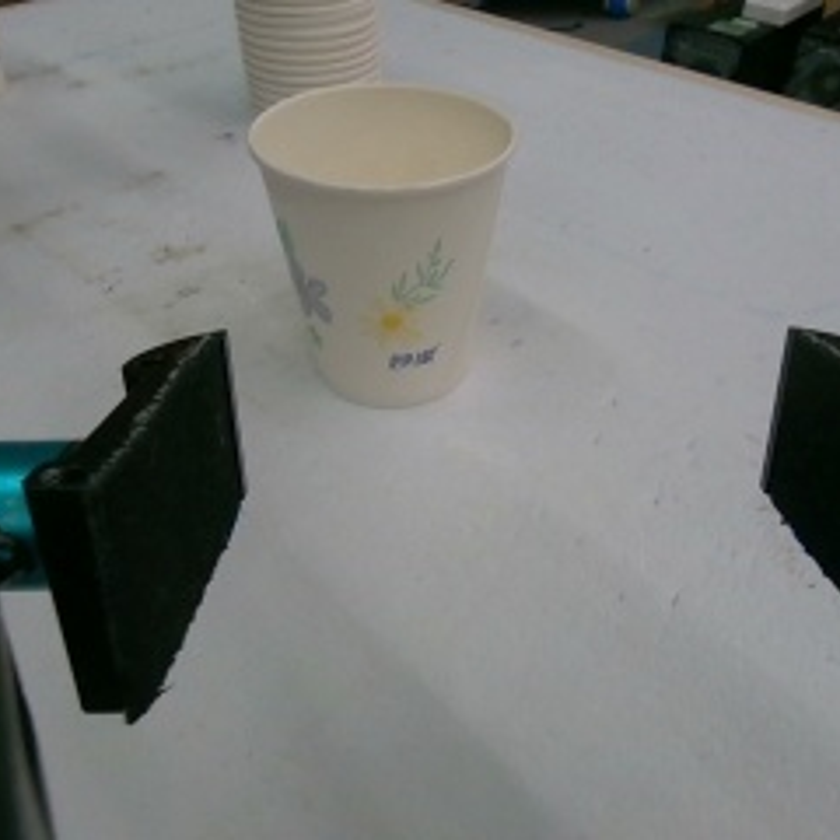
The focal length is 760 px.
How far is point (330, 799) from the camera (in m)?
0.157
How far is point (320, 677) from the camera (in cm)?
17.7
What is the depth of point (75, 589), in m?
0.073
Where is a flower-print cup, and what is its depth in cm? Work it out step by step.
Location: (379, 155)
Endpoints: (381, 85), (381, 404)
Size in the image = 404 - 85 = 319 px
Physical size: about 9.7 cm
Depth = focal length * physical size / size in the image = 760 * 9.7 / 319 = 23.1 cm
